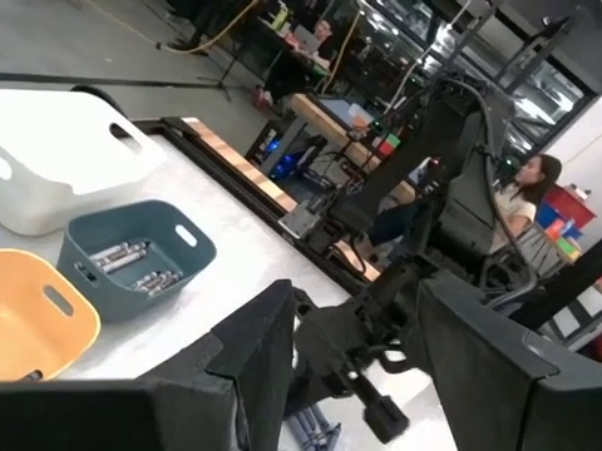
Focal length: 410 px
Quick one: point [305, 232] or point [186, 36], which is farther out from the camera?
Point [186, 36].
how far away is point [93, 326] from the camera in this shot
Around 318 millimetres.
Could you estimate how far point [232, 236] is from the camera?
Around 668 millimetres.
